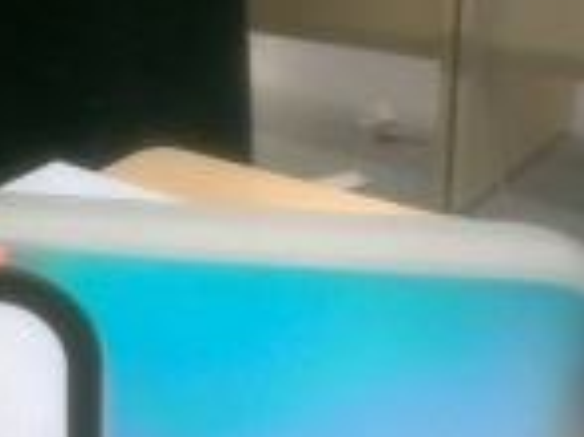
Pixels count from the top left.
Of the two, the spot at (33, 188) and the spot at (105, 117), which is closest to the camera?
the spot at (33, 188)
Which of these is closer to the viewer: the spot at (363, 148) or the spot at (478, 148)?
the spot at (478, 148)
How far from the camera would you say the spot at (427, 125) is? (in feet)
roughly 7.7 feet
What distance is the spot at (292, 93) from the camera at? (in feet)
roughly 8.6 feet
What is the depth value of the spot at (315, 21)? (in feet)
roughly 6.3 feet
Measure how far the spot at (105, 117) and the spot at (363, 148) are from each other. (in feet)
roughly 2.7 feet
